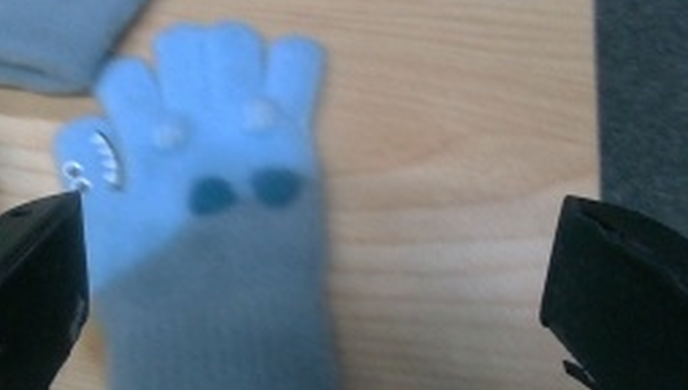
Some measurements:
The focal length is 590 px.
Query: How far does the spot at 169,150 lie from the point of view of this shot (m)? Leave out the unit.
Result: 0.171
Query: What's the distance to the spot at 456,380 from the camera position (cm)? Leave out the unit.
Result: 15.4
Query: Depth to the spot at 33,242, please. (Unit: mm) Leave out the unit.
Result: 72
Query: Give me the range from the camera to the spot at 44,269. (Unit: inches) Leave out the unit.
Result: 2.9
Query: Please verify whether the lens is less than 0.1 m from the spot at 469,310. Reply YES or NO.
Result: NO.
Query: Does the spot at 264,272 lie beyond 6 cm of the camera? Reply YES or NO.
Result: YES.
